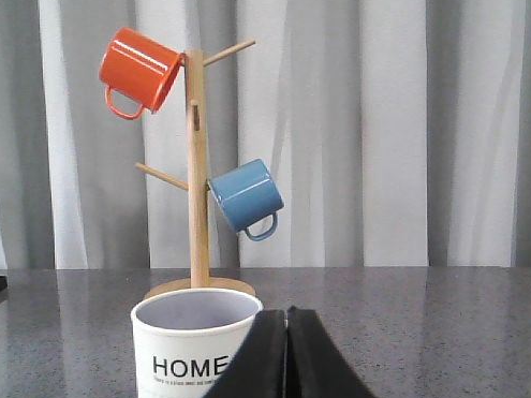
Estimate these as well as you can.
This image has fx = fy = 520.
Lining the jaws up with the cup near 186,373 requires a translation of 5.3 cm left and 9.8 cm down.
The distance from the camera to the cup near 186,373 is 27.3 cm.
